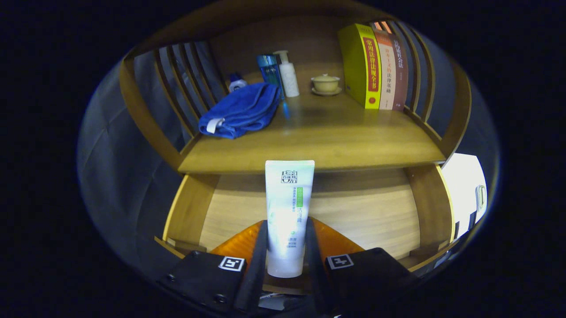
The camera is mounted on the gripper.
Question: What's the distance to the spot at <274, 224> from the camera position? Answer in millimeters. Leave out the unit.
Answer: 123

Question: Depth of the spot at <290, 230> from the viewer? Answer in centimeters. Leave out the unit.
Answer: 12.1

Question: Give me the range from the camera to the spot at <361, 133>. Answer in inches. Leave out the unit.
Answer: 10.8

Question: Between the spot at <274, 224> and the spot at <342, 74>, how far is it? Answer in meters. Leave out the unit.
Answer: 0.585

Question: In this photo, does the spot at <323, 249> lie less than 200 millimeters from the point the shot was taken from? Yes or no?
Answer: yes

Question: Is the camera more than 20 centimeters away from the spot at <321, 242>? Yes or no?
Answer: no

